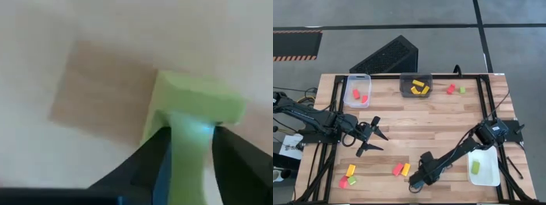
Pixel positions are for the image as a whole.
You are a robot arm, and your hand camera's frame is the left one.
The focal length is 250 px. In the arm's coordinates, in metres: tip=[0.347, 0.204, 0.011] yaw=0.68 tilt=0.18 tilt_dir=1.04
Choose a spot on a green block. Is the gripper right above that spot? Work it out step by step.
Green block: at (190, 120)
Going straight down, the gripper lands at: (186, 124)
Offset right in the image: about 0.003 m
Offset up in the image: about 0.002 m
Image right, in the arm's axes = (cos(yaw), sin(yaw)) = (cos(0.68), sin(0.68)) = (0.778, 0.629)
Image up, in the arm's axes = (-sin(yaw), cos(yaw)) = (-0.629, 0.778)
Move = offset right * image right + offset up * image up = 0.003 * (0.778, 0.629) + 0.002 * (-0.629, 0.778) = (0.001, 0.003) m
New position = tip + move = (0.347, 0.204) + (0.001, 0.003) = (0.348, 0.207) m
Length of the move = sqrt(0.001^2 + 0.003^2) = 0.003 m
Lined up (within 0.02 m)? 0.003 < 0.02, so yes
